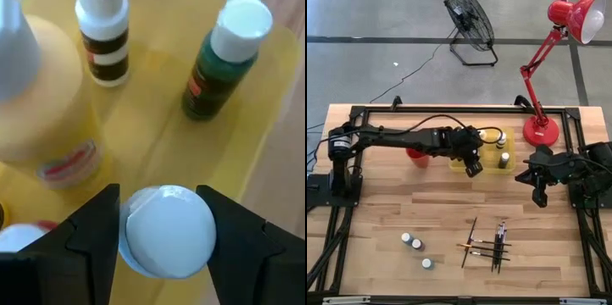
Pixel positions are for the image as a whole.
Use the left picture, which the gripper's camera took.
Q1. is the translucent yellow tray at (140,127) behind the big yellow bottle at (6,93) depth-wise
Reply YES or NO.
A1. YES

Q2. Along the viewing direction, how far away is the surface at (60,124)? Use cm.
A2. 8.8

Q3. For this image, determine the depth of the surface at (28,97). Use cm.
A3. 7.8

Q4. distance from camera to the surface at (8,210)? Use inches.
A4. 7.8

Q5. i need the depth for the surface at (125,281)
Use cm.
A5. 19.3

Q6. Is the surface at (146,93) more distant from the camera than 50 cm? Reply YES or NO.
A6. NO

